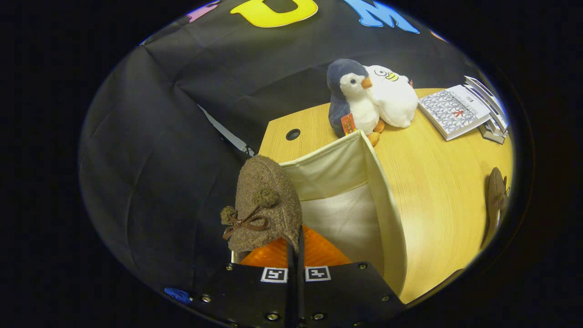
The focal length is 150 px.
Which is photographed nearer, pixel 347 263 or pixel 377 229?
pixel 347 263

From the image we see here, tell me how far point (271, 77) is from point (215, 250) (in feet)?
3.22

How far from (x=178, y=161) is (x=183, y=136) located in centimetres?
13.6

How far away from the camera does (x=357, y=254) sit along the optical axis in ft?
0.72

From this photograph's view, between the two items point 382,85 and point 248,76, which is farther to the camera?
point 248,76

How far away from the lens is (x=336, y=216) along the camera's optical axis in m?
0.28

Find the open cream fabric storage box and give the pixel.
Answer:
[377,192]

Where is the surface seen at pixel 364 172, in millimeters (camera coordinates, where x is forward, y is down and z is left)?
(240, 5, -120)

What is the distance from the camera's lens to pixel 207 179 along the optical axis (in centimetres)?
64.1

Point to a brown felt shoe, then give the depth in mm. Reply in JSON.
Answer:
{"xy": [263, 205], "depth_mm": 125}

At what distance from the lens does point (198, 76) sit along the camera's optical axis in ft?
1.51

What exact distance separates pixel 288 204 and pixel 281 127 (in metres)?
0.50

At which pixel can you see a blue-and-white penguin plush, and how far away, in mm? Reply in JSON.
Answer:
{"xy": [351, 98], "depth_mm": 260}

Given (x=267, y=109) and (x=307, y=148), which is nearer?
(x=307, y=148)

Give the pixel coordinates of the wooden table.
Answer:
(437, 182)

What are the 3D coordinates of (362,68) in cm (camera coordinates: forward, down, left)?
(21.2, -23.8, -13.8)

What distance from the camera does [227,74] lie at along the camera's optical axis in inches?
19.06

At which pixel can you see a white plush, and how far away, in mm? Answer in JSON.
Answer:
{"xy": [394, 95], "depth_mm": 238}

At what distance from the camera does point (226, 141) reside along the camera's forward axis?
0.79m

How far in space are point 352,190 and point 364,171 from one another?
0.07 meters

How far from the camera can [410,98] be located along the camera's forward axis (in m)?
0.23

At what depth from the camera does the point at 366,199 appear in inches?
10.55
